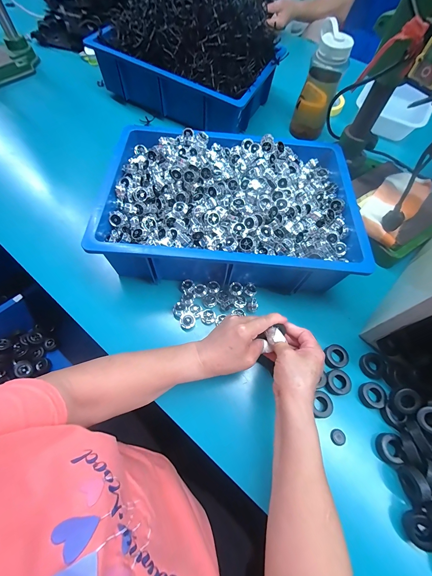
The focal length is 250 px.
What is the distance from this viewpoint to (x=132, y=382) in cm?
33.7

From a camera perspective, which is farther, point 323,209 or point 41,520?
point 323,209

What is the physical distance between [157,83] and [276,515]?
2.911ft

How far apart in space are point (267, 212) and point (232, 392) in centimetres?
29.8

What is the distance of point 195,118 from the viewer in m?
0.669

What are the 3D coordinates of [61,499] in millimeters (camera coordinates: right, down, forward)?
(-125, 171, 200)

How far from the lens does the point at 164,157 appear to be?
0.456 m

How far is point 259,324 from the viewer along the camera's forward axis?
0.346m

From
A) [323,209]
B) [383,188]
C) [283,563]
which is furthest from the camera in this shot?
[383,188]

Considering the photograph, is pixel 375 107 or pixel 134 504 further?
pixel 375 107

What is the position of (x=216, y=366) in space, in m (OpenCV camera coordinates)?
(0.000, 0.107, 0.337)

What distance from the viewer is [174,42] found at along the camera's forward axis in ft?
2.035

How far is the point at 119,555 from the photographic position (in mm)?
199

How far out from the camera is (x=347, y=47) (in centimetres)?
55.8

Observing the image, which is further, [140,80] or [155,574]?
[140,80]

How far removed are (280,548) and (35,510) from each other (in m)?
0.225

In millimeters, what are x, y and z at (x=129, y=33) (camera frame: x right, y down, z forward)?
(-233, -681, 657)

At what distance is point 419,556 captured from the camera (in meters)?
0.329

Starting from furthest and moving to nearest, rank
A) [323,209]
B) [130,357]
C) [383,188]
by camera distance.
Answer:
[383,188] > [323,209] > [130,357]

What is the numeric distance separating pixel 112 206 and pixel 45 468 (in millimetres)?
383

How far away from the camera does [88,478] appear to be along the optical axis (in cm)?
22.7

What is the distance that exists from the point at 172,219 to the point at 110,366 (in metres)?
0.252

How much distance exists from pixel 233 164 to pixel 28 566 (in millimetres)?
569
